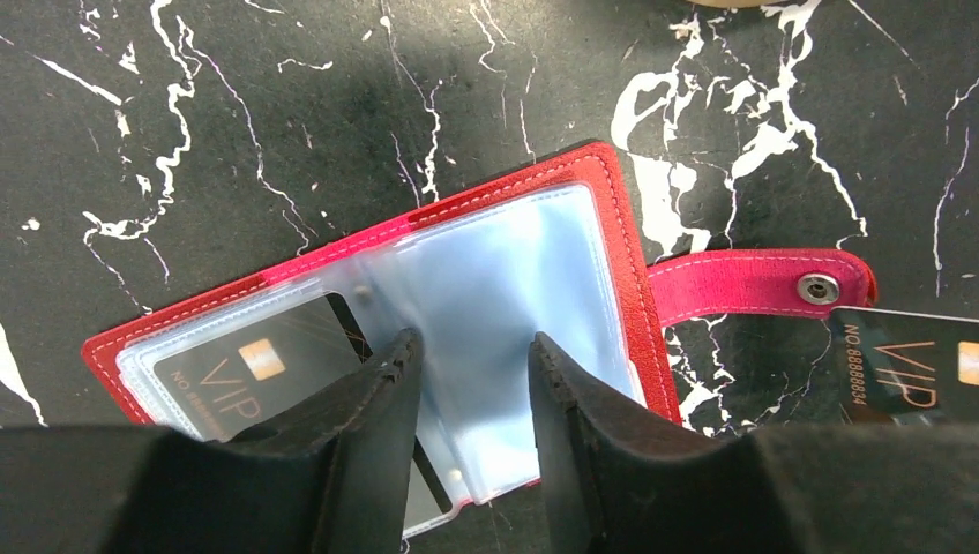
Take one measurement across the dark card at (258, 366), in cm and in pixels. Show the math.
True span ≈ 5.3 cm
Edge pixels: (180, 407), (352, 318)
Span in the image = √((352 − 180)² + (407 − 318)²) = 194 px
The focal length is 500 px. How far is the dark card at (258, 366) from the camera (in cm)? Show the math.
Distance = focal length × true span ÷ span in the image = 500 × 5.3 ÷ 194 = 13.7 cm
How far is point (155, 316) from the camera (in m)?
0.140
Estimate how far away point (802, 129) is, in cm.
13.7
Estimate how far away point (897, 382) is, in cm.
11.3
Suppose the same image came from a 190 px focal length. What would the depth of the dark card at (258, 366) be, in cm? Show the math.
Distance = focal length × true span ÷ span in the image = 190 × 5.3 ÷ 194 = 5.2 cm
